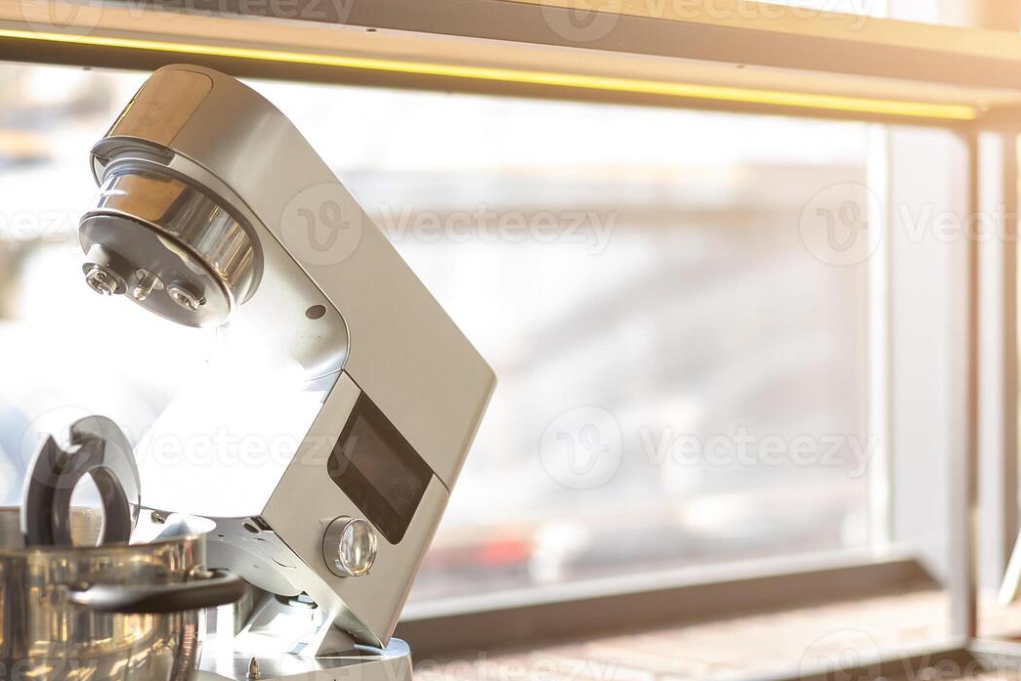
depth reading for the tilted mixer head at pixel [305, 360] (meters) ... 1.5
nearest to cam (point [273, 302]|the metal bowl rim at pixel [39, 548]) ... metal bowl rim at pixel [39, 548]
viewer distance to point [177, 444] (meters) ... 1.5
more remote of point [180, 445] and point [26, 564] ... point [180, 445]
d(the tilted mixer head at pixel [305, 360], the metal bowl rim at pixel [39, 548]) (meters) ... 0.3
